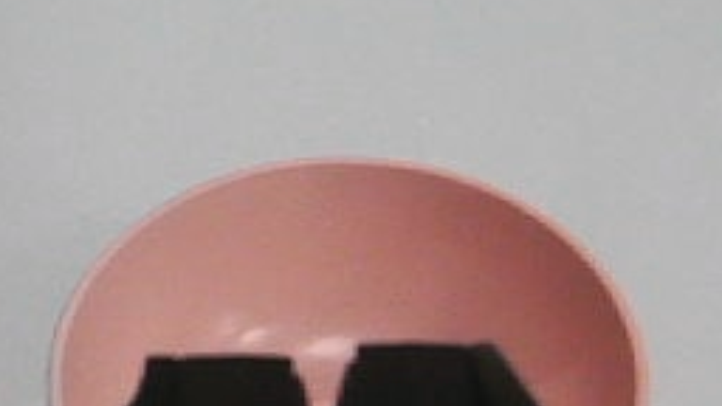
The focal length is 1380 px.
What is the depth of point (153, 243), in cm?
35.3
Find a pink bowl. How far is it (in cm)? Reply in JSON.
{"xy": [303, 260], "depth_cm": 37.4}
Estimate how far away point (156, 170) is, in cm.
45.5
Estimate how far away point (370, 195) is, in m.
0.37
